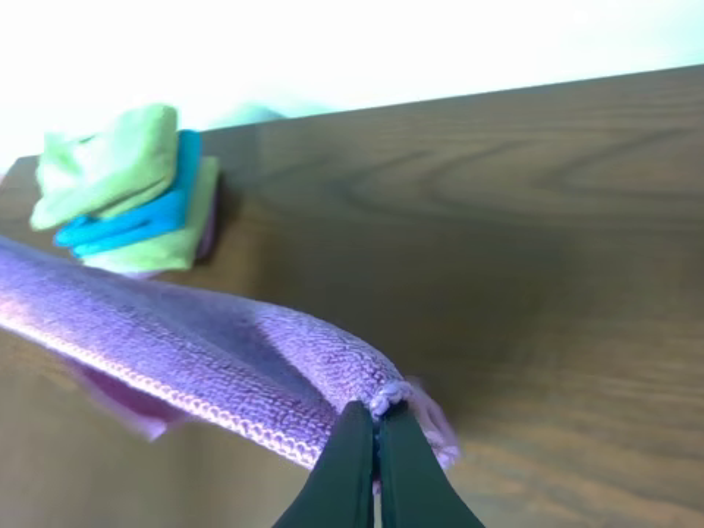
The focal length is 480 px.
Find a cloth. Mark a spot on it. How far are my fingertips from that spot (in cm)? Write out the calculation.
Where the fingertips would meet: at (367, 437), depth ≈ 9.5 cm
Cloth: at (103, 173), depth ≈ 47.4 cm
Ahead = object depth - fingertip depth = 47.4 - 9.5 = 37.9 cm
Right of the fingertips ≈ -26.6 cm
Down from the fingertips ≈ -12.4 cm
Straight-line distance = √(ahead² + right² + down²) = √(37.9² + (-26.6)² + (-12.4)²) = 47.9 cm
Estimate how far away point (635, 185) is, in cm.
35.8
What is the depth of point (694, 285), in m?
0.310
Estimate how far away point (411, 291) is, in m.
0.395
